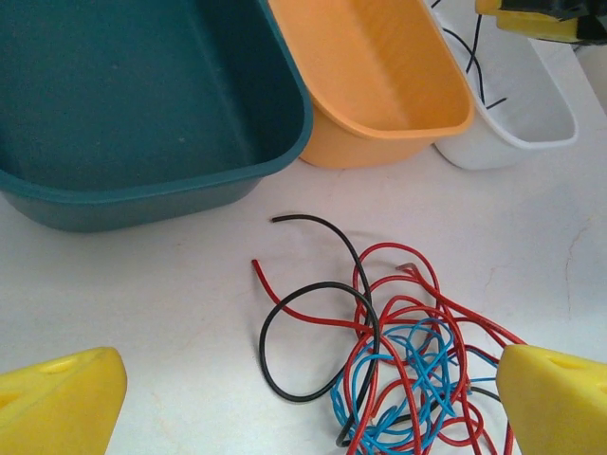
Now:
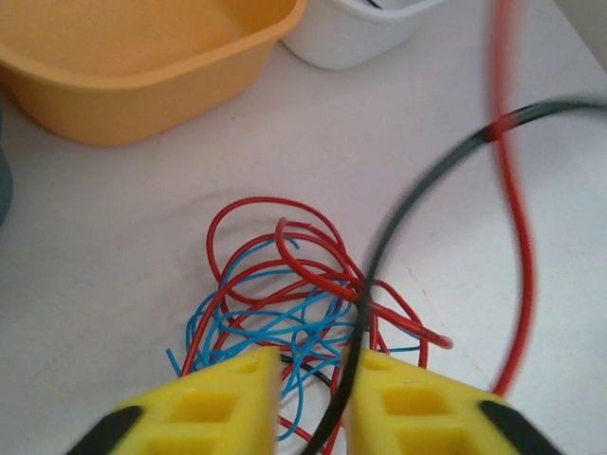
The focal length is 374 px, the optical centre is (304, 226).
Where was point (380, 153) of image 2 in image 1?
[481, 239]
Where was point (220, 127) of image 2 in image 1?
[379, 180]
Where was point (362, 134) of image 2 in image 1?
[471, 220]
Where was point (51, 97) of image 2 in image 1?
[321, 127]
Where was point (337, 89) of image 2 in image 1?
[459, 182]
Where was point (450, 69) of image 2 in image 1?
[544, 197]
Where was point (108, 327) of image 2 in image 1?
[286, 283]
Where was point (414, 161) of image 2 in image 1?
[505, 255]
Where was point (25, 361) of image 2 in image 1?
[236, 282]
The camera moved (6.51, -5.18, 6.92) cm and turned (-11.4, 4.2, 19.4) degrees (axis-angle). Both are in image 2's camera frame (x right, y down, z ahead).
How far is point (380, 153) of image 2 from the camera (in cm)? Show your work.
In image 1: (481, 239)
Lens distortion: small
Corrected for the turn = (481, 239) rotated by (11.4, -4.2, -19.4) degrees = (435, 111)
Disparity in x = 435 - 380 = 55 px
Pixels from centre = 435 - 304 = 131 px
Depth = (focal length * move right - pixels from centre * move ahead) / disparity = (374 * 6.51 - 131 * 6.92) / 55 = (2434.74 - 906.52) / 55 = 1528.22 / 55 = 27.8 cm
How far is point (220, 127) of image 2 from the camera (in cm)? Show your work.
In image 1: (379, 180)
Lens distortion: small
Corrected for the turn = (379, 180) rotated by (11.4, -4.2, -19.4) degrees = (321, 85)
Disparity in x = 321 - 220 = 101 px
Pixels from centre = 321 - 304 = 17 px
Depth = (focal length * move right - pixels from centre * move ahead) / disparity = (374 * 6.51 - 17 * 6.92) / 101 = (2434.74 - 117.64) / 101 = 2317.1 / 101 = 22.9 cm
